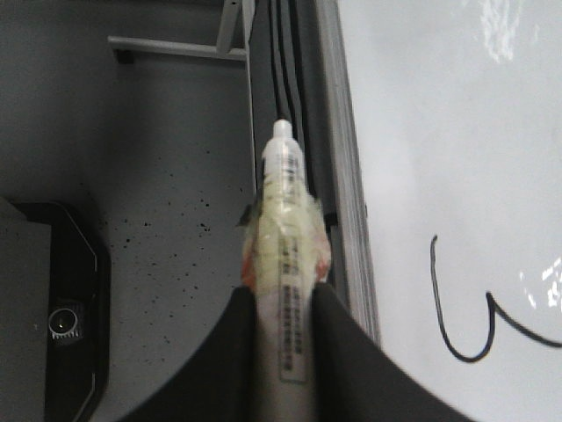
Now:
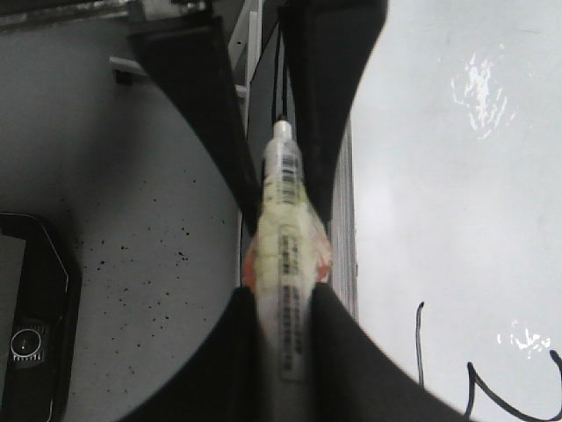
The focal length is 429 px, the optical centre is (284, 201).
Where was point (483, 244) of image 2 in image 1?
[496, 169]
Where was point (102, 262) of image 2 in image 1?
[127, 240]
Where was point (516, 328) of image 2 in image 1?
[538, 255]
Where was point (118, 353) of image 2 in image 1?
[153, 325]
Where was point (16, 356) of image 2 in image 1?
[55, 335]
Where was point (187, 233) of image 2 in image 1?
[207, 204]
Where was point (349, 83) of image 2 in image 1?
moved
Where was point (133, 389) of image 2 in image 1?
[171, 357]
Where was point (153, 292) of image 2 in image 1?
[179, 264]
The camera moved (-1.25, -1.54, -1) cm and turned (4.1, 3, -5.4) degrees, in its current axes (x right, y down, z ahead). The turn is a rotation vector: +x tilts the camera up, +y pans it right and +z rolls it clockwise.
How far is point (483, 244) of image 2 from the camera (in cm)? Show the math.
Same point in image 1: (496, 169)
Lens distortion: small
Corrected for the turn = (496, 169) rotated by (-4.1, -3, 5.4) degrees = (469, 219)
Disparity in y = 219 - 244 = -25 px
Pixels from centre = 219 - 201 = 18 px
Depth = (focal length * move down - pixels from centre * move ahead) / disparity = (429 * (-1.54) - 18 * (-1)) / (-25) = (-660.66 - (-18)) / (-25) = -642.66 / (-25) = 25.7 cm
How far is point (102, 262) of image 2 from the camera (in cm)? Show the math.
Same point in image 1: (127, 240)
Lens distortion: small
Corrected for the turn = (127, 240) rotated by (-4.1, -3, 5.4) degrees = (95, 256)
Disparity in x = 95 - 102 = -7 px, too small to triangulate
Estimated depth: about 102.2 cm
